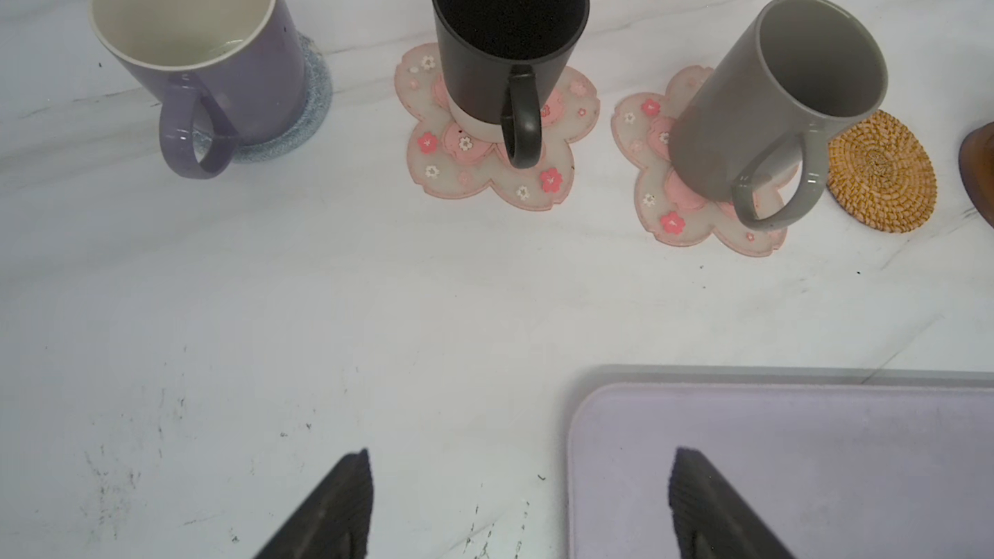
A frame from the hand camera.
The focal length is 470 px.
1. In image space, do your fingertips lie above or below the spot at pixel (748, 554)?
In the picture, the fingertips are above the spot at pixel (748, 554).
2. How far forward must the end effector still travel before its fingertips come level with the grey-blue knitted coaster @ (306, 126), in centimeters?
Around 24.7 cm forward.
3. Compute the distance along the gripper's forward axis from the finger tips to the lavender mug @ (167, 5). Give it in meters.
0.228 m from the fingertips.
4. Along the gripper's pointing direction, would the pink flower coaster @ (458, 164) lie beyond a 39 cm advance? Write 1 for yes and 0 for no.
0
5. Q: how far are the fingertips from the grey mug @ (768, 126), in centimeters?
Distance is 24.2 cm.
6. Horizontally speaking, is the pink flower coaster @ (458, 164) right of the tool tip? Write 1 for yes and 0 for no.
0
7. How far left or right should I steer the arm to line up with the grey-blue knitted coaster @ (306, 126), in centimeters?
Around 14.8 cm to the left.
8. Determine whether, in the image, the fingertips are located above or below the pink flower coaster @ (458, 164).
The fingertips appear below the pink flower coaster @ (458, 164) in the image.
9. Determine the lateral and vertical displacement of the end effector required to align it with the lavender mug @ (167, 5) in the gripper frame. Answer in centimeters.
It's 20.5 cm to the left and 6.8 cm up in the gripper's frame.
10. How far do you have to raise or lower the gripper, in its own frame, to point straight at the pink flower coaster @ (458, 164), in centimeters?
The gripper should go 3.0 cm down.
